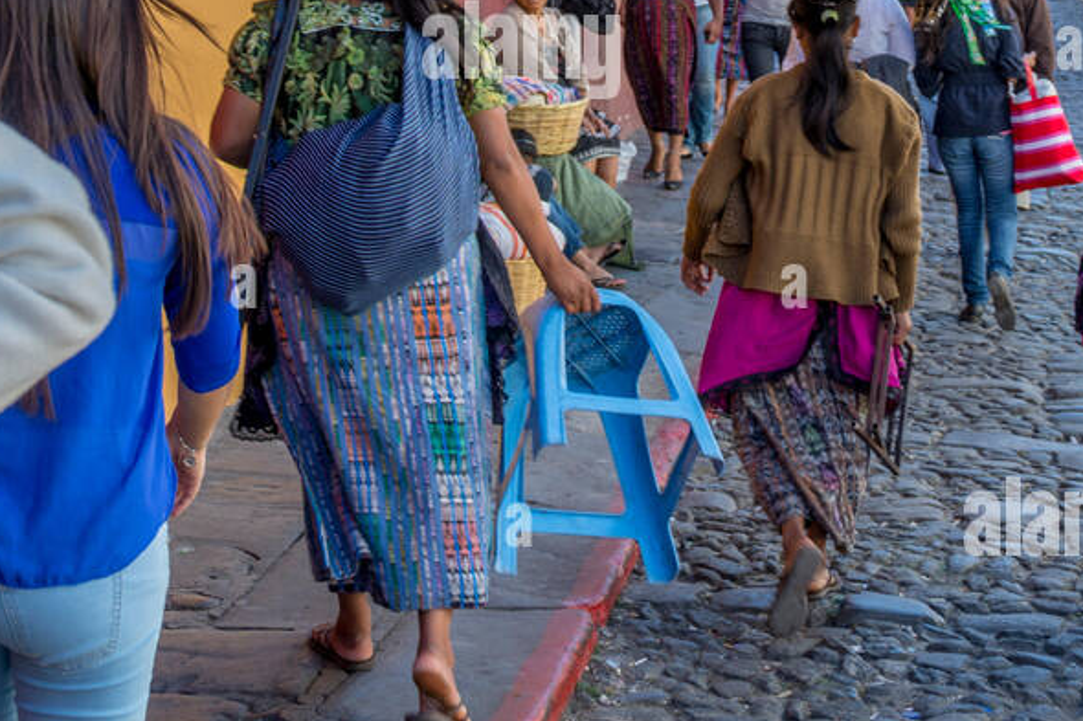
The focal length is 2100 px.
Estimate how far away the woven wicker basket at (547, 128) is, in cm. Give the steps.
Edge pixels: (507, 118), (583, 118)
True size ≈ 22.8 cm
Size in pixels = 583 - 507 = 76 px
Depth = focal length * true size / size in pixels = 2100 * 22.8 / 76 = 630.0 cm
